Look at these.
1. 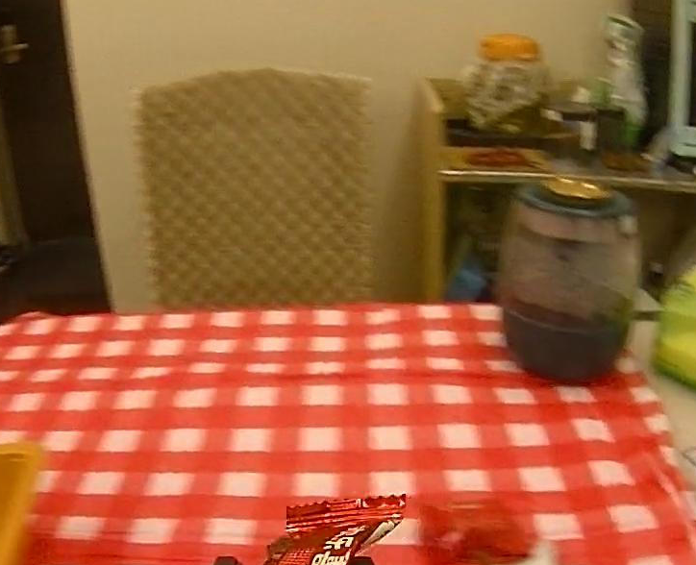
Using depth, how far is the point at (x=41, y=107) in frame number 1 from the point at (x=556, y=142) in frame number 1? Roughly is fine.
About 2.7 meters.
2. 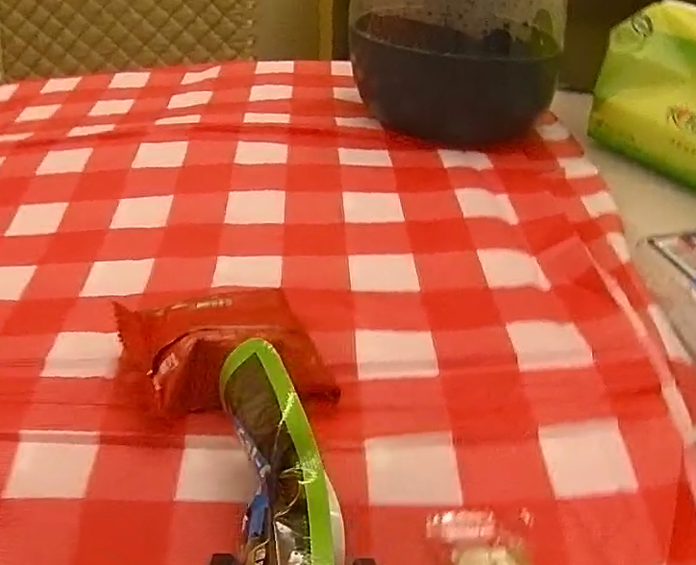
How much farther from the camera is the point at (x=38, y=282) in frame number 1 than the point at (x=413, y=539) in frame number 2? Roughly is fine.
2.8 meters.
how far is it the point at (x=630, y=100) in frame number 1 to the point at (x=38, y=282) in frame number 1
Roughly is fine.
About 2.5 meters.
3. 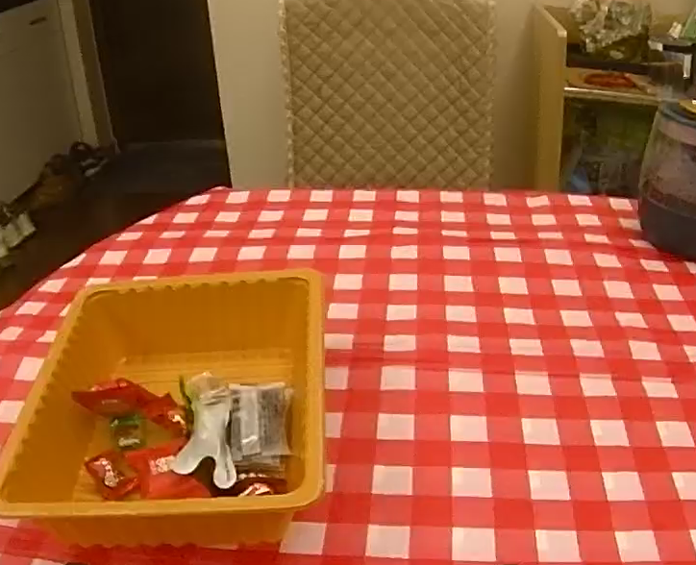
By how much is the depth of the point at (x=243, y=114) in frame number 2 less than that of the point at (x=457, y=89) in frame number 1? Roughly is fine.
0.9 meters.
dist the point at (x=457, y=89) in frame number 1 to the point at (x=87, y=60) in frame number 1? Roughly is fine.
About 0.8 meters.
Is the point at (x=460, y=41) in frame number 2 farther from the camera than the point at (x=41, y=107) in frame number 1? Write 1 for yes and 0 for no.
0
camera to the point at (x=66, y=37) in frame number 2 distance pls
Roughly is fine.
About 1.0 meters.
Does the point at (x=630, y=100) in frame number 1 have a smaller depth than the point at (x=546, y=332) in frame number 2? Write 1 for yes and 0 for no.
0
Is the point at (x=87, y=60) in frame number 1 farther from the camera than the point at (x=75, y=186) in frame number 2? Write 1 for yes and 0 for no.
1
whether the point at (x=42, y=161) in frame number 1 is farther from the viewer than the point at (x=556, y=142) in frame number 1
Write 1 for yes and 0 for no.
1
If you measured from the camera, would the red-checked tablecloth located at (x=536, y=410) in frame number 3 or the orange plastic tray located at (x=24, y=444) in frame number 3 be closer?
The orange plastic tray.
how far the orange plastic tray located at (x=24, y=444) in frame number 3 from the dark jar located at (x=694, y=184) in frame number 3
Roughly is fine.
About 0.7 meters.
